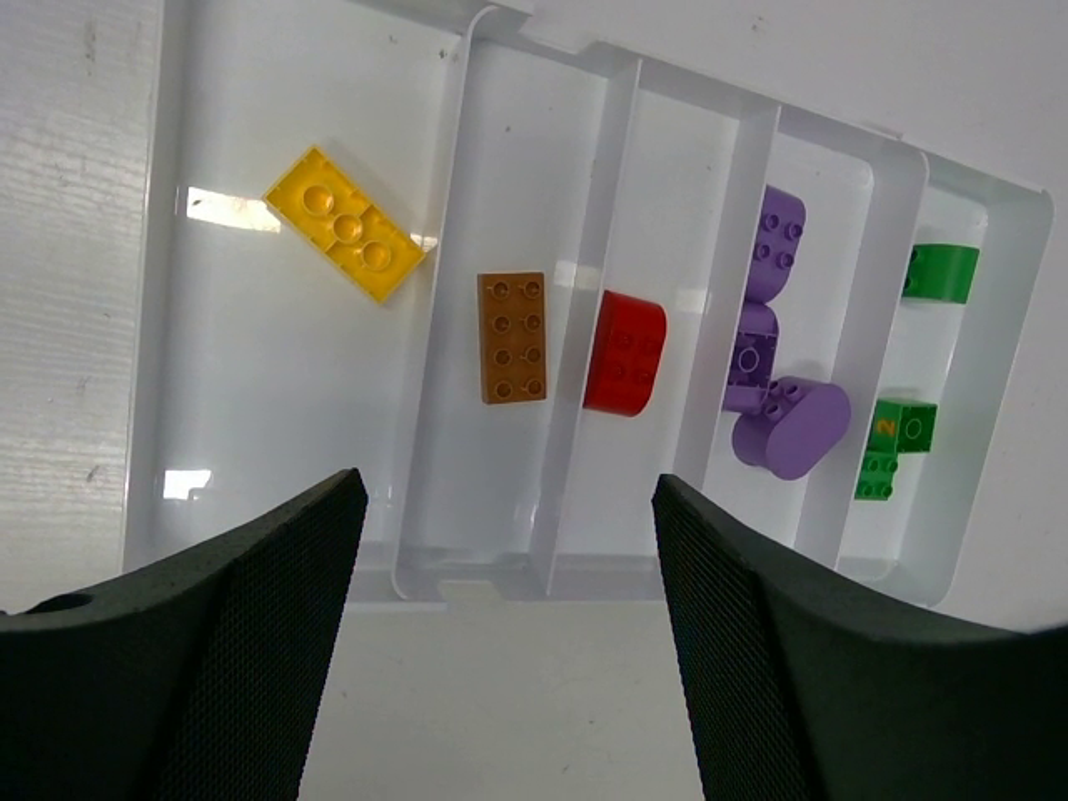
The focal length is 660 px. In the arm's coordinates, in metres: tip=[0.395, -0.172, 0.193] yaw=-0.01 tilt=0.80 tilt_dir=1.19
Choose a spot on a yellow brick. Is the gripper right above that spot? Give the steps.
Yellow brick: at (321, 201)
Spot straight below the gripper: (394, 389)
Error right in the picture ≈ -0.032 m
Error up in the picture ≈ 0.084 m
Picture right, in the arm's axes = (cos(yaw), sin(yaw)) = (cos(-0.01), sin(-0.01)) = (1.000, -0.010)
Picture up, in the arm's axes = (-sin(yaw), cos(yaw)) = (0.010, 1.000)
Move = error right * picture right + error up * picture up = -0.032 * (1.000, -0.010) + 0.084 * (0.010, 1.000) = (-0.031, 0.084) m
Target = tip + move = (0.395, -0.172) + (-0.031, 0.084) = (0.364, -0.088) m
Length of the move = sqrt((-0.031)^2 + 0.084^2) = 0.090 m
Lined up (within 0.02 m)? 0.090 >= 0.02, so no
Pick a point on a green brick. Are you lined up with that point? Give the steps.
Green brick: at (940, 267)
Spot straight below the gripper: (394, 389)
Error right in the picture ≈ 0.300 m
Error up in the picture ≈ 0.065 m
Picture right, in the arm's axes = (cos(yaw), sin(yaw)) = (cos(-0.01), sin(-0.01)) = (1.000, -0.010)
Picture up, in the arm's axes = (-sin(yaw), cos(yaw)) = (0.010, 1.000)
Move = error right * picture right + error up * picture up = 0.300 * (1.000, -0.010) + 0.065 * (0.010, 1.000) = (0.301, 0.062) m
Target = tip + move = (0.395, -0.172) + (0.301, 0.062) = (0.696, -0.110) m
Length of the move = sqrt(0.301^2 + 0.062^2) = 0.307 m
Lined up (within 0.02 m)? 0.307 >= 0.02, so no
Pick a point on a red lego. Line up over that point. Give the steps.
Red lego: at (631, 326)
Spot straight below the gripper: (394, 389)
Error right in the picture ≈ 0.115 m
Error up in the picture ≈ 0.031 m
Picture right, in the arm's axes = (cos(yaw), sin(yaw)) = (cos(-0.01), sin(-0.01)) = (1.000, -0.010)
Picture up, in the arm's axes = (-sin(yaw), cos(yaw)) = (0.010, 1.000)
Move = error right * picture right + error up * picture up = 0.115 * (1.000, -0.010) + 0.031 * (0.010, 1.000) = (0.115, 0.030) m
Target = tip + move = (0.395, -0.172) + (0.115, 0.030) = (0.510, -0.142) m
Length of the move = sqrt(0.115^2 + 0.030^2) = 0.119 m
Already lined up (within 0.02 m)? 0.119 >= 0.02, so no
